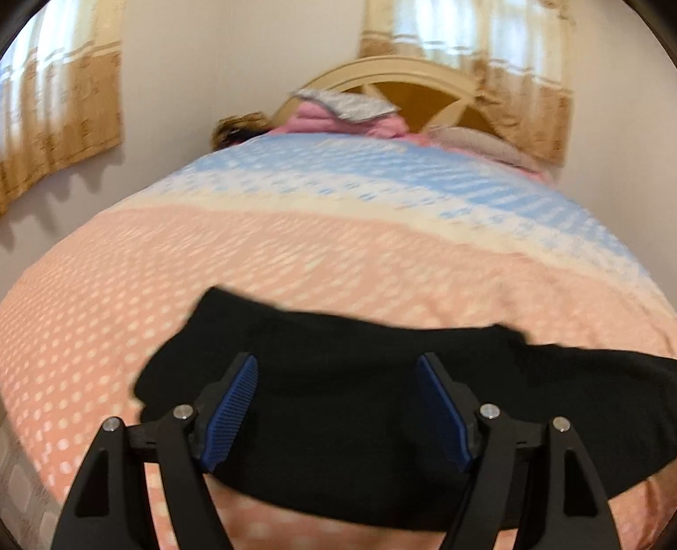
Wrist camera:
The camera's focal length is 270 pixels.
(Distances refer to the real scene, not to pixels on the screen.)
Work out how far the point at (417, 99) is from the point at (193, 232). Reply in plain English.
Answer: I get 1.545 metres.
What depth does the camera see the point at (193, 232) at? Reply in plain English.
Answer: The depth is 0.320 metres.
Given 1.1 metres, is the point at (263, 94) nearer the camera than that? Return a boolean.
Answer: False
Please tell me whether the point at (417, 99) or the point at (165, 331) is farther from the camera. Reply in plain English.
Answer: I think the point at (417, 99).
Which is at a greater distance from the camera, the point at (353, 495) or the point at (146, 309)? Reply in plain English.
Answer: The point at (146, 309) lies farther out.
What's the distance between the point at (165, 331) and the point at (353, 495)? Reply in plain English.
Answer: Close to 0.183 metres.
